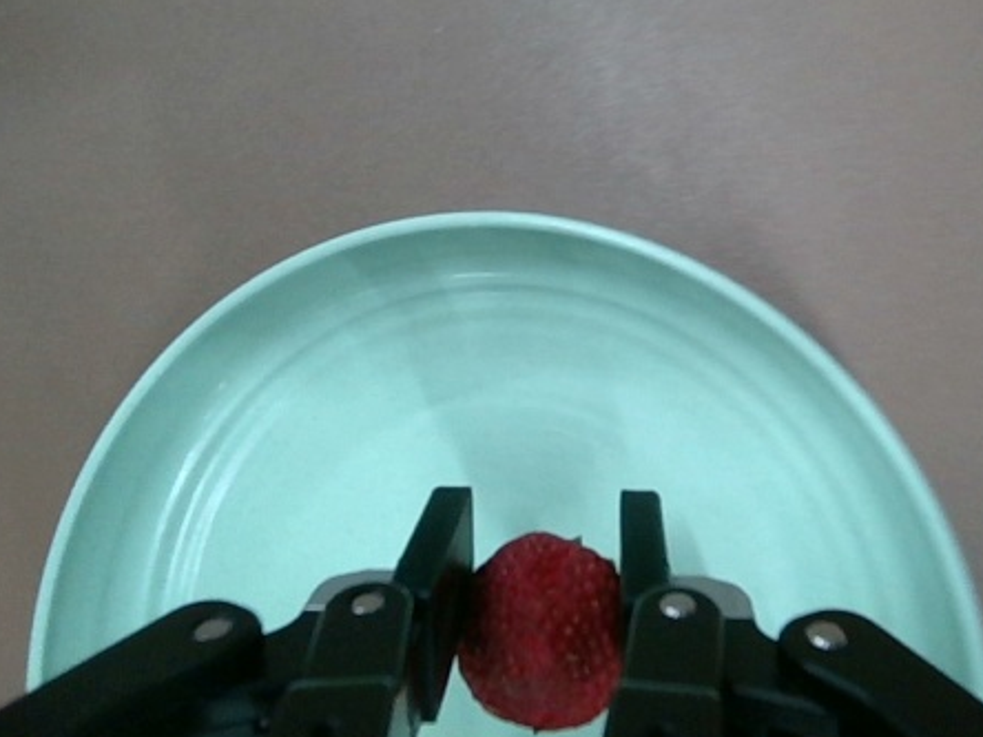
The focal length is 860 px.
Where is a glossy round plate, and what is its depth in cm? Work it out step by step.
Pixel: (554, 366)
Edges: (95, 444), (910, 460)
Size in the image = sqrt((910 - 95)^2 + (460 - 444)^2) = 815 px
Physical size: about 17.3 cm
Distance from the camera = focal length * physical size / size in the image = 860 * 17.3 / 815 = 18.3 cm
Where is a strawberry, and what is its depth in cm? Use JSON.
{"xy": [539, 649], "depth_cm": 13.7}
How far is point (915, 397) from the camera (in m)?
0.189
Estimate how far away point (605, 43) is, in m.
0.207
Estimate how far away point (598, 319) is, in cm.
19.0
